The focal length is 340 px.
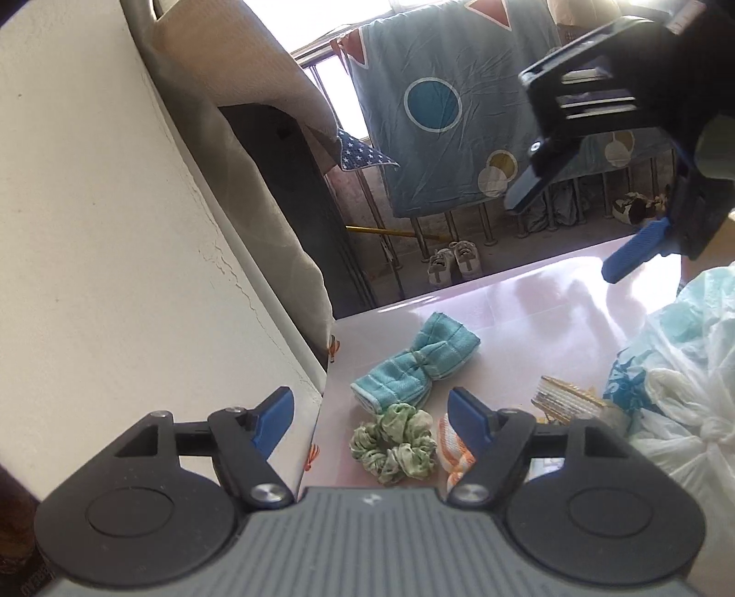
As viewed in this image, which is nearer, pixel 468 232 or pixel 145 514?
pixel 145 514

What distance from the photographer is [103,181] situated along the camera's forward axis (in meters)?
0.187

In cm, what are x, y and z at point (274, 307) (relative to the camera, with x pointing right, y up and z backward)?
(-11.4, 0.5, -39.1)

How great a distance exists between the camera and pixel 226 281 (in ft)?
1.034

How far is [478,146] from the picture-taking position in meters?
1.163

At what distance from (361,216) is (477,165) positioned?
56.6cm

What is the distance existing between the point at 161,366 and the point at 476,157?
4.240 feet

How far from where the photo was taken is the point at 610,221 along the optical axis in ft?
3.911

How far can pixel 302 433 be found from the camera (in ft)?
1.227

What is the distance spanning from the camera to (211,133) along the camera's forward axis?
0.335 metres

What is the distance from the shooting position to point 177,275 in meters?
0.255

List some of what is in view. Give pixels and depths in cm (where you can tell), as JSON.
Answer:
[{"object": "orange-and-white striped cloth", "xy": [453, 448]}, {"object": "teal bow-shaped cloth", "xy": [415, 361], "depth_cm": 36.8}, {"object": "pink table", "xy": [528, 312], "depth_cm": 39.2}, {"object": "cream wall", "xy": [115, 253], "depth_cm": 19.6}, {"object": "green scrunchie", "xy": [393, 443], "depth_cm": 30.9}]

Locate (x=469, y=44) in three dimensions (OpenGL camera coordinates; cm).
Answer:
(36.5, 98.6, -93.9)

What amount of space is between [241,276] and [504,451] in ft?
1.054

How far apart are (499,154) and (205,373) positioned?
4.235ft

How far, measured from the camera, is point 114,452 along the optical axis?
0.204ft

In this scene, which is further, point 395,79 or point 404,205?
point 404,205
